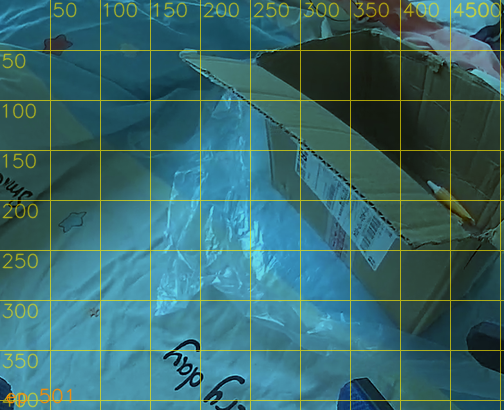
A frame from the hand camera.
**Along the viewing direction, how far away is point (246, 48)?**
591 mm.

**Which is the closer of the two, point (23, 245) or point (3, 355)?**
Point (3, 355).

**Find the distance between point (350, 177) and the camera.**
192 mm.

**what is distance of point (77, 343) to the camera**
326 mm.

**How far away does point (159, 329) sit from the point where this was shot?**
337 mm.

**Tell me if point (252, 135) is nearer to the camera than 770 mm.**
Yep.

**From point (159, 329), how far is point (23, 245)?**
209 mm.

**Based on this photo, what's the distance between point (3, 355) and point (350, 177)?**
353 mm.

